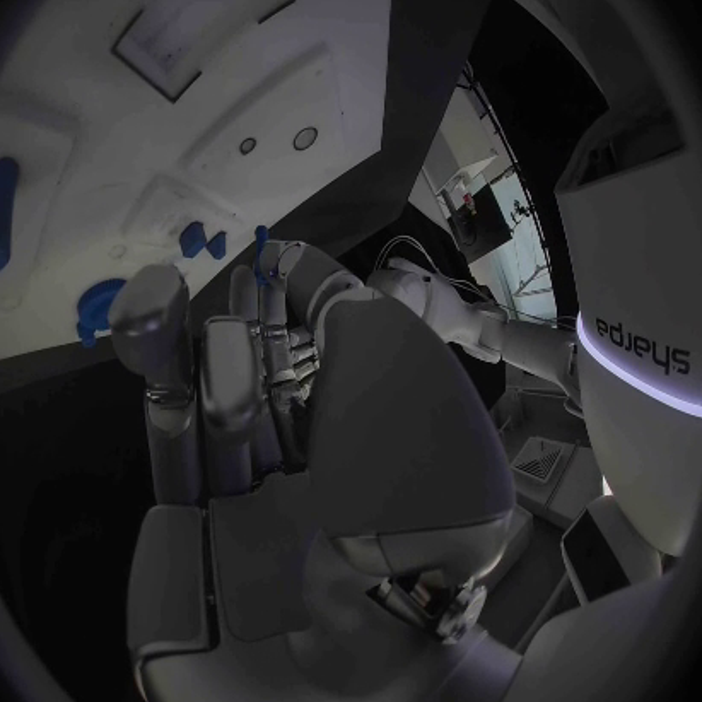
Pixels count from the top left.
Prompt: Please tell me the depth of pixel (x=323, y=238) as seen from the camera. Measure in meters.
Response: approx. 0.444 meters

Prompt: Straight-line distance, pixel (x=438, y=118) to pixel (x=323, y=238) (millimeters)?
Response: approx. 281 millimeters

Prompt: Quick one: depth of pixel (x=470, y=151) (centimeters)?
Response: approx. 116.9 centimeters

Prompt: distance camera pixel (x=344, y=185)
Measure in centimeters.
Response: approx. 28.4 centimeters

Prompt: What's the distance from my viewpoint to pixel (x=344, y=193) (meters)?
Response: approx. 0.310 meters

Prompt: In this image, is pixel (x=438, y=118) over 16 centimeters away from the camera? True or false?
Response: true

